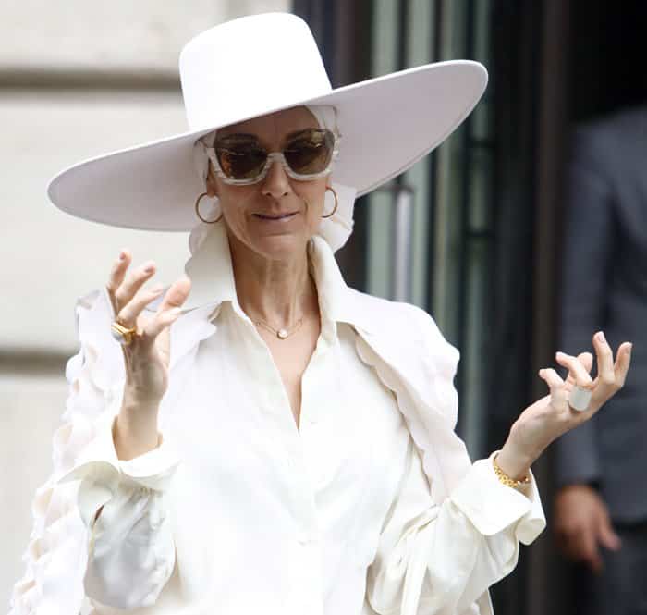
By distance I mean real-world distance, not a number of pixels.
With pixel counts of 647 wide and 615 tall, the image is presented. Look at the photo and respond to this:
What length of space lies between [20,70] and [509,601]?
242 cm

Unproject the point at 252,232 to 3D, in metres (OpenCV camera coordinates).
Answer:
(-0.13, -0.14, 6.43)

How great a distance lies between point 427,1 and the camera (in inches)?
414

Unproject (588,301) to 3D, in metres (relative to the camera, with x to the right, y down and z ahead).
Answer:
(0.78, -0.02, 10.12)

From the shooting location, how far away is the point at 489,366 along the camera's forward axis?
35.9ft

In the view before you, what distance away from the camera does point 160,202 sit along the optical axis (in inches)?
281

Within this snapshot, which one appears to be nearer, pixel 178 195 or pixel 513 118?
pixel 178 195

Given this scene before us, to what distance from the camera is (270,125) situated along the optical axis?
21.1 ft

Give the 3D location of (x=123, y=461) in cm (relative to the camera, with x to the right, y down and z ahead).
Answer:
(-34, 26, 576)

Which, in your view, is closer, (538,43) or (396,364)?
(396,364)

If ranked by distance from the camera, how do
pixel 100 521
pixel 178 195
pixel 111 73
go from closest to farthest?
pixel 100 521 → pixel 178 195 → pixel 111 73

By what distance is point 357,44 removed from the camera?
10367mm

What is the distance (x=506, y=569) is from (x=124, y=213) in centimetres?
120

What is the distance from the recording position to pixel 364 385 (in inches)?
266

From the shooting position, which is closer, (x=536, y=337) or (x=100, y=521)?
(x=100, y=521)

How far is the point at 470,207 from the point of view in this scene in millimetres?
10867

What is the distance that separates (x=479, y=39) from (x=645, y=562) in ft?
5.74

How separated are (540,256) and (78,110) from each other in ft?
5.37

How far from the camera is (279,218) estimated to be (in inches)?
252

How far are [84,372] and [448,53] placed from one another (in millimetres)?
4316

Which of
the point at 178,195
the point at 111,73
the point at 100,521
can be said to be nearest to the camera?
the point at 100,521

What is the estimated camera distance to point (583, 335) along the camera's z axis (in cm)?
1016

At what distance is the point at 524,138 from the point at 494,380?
2.60 ft
